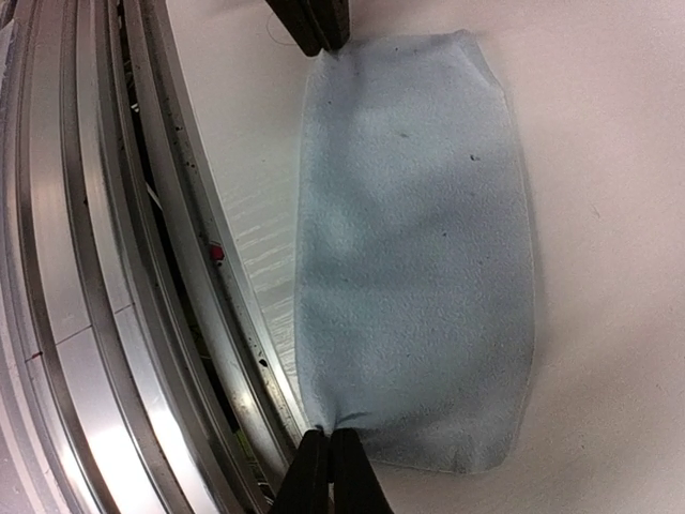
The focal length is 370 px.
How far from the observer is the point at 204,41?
0.406 feet

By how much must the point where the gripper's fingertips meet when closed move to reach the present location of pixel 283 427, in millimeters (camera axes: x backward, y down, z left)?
(-16, 3, 16)

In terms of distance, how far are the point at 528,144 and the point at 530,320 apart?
0.184 feet

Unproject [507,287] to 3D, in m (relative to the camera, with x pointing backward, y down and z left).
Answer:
(-0.097, 0.008, -0.049)

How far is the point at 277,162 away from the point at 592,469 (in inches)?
5.64

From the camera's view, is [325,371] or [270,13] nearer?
[325,371]

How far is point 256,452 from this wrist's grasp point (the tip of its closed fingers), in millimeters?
32

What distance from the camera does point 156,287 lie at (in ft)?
0.365

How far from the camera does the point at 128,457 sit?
8.8 centimetres

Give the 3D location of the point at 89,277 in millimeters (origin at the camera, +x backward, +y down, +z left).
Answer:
(-99, 6, 78)

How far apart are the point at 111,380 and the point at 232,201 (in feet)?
0.221

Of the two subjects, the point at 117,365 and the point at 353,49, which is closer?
the point at 117,365

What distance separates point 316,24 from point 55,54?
0.434 feet

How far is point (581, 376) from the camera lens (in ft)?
0.298

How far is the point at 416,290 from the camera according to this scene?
99mm

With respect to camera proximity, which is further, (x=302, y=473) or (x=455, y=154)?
(x=455, y=154)

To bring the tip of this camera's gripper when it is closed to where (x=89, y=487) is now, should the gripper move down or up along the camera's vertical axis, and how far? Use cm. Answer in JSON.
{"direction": "down", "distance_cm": 2.5}

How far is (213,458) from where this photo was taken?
0.308 ft

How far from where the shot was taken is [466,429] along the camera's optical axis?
9.2 centimetres

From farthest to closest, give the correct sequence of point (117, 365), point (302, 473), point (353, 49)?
point (353, 49) > point (117, 365) > point (302, 473)

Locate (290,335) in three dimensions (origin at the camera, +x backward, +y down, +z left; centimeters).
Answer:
(-10.2, 2.2, 1.3)

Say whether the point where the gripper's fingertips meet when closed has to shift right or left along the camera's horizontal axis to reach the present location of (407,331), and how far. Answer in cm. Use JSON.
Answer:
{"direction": "right", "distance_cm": 2.0}

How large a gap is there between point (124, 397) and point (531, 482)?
0.412 ft

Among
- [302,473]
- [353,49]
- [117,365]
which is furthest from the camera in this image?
[353,49]

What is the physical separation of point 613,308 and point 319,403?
9.6 cm

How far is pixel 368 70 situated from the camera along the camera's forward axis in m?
0.112

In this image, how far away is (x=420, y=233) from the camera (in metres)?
0.101
